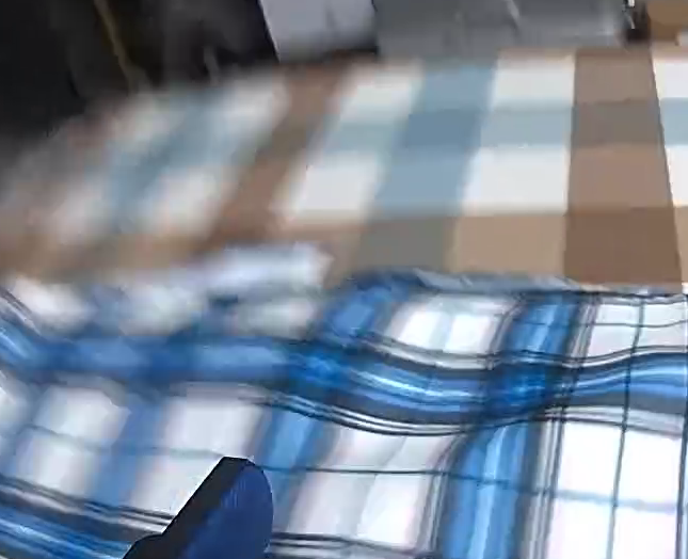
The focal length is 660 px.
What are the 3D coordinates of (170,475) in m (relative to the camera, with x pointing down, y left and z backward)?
(0.104, 0.101, -0.345)

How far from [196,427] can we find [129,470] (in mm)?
50

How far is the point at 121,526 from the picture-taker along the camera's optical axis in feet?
1.084

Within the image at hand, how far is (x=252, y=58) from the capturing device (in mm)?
1725

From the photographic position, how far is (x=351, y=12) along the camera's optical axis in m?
1.498

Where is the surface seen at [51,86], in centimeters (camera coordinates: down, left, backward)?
(-56.9, 94.8, -185.4)

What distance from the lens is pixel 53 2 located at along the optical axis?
1.687m

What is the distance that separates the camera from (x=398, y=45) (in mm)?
1263

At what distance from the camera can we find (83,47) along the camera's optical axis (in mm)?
1834

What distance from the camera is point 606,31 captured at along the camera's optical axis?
3.582ft

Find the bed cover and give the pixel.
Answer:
(528,164)

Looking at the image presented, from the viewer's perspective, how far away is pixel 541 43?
1.147 m
